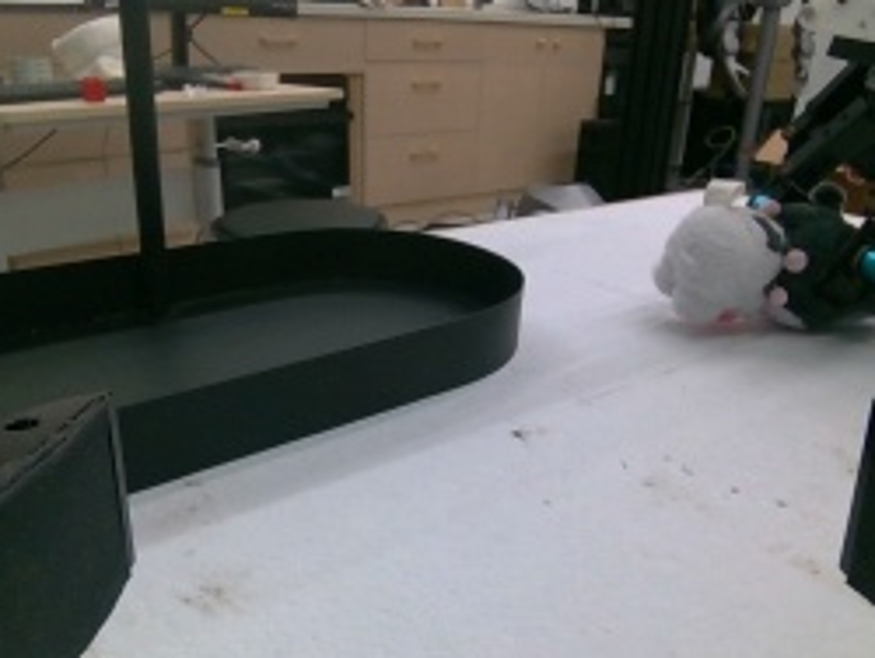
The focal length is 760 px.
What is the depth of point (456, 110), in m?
3.132
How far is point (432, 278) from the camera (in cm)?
41.7
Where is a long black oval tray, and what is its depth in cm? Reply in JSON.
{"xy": [299, 330], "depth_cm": 36.3}
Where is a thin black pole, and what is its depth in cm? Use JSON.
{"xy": [155, 239], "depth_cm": 35.3}
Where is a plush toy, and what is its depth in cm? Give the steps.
Position in the image: (771, 260)
Opposite edges: (801, 204), (801, 327)
Size in pixels = 327 − 204 = 123 px
Actual size ≈ 5.9 cm
Distance from the camera = focal length × actual size ÷ size in pixels = 760 × 5.9 ÷ 123 = 36.5 cm
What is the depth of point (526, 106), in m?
3.343
